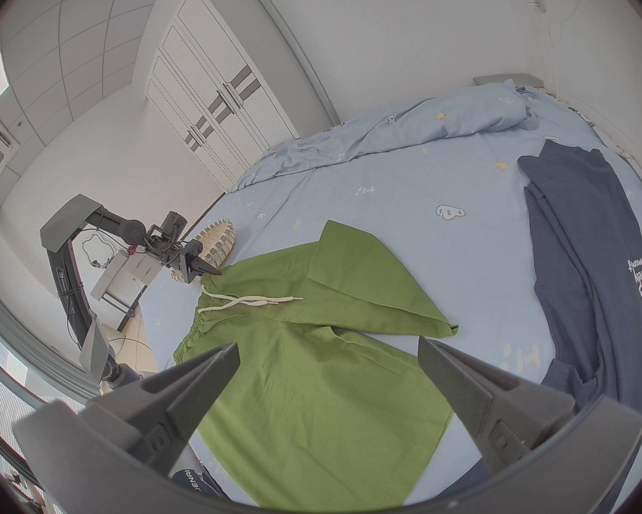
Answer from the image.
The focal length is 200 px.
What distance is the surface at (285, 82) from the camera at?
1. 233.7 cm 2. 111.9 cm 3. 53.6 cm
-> 2
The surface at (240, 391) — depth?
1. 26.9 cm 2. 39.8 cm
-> 1
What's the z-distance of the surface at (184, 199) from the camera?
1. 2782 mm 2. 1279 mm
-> 1
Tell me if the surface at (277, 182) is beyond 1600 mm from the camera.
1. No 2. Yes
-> 1
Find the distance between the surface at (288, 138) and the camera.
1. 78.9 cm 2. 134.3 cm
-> 2
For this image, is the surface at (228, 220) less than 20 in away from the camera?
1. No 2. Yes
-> 1
